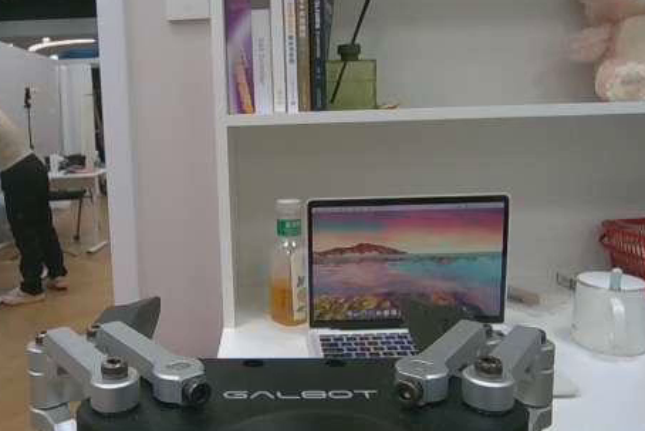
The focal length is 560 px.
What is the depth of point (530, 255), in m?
1.124
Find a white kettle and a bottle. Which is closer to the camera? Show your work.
White kettle: pixel (610, 302), depth ≈ 74.9 cm
Bottle: pixel (287, 259), depth ≈ 89.5 cm
Depths: 74.9 < 89.5
Closer: white kettle
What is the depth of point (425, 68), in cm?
109.1
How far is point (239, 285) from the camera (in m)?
1.136
